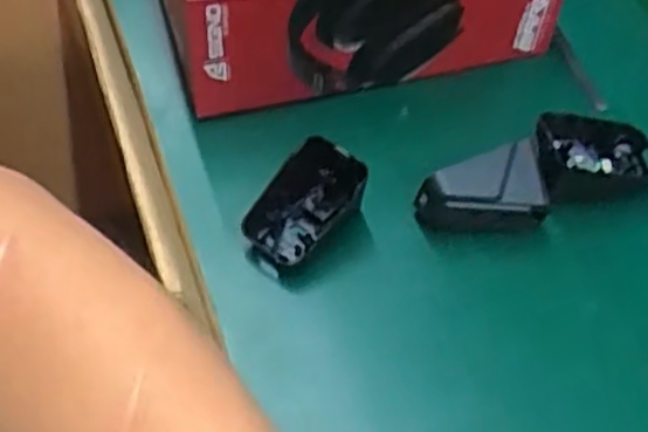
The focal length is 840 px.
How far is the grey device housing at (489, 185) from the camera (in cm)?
45.4
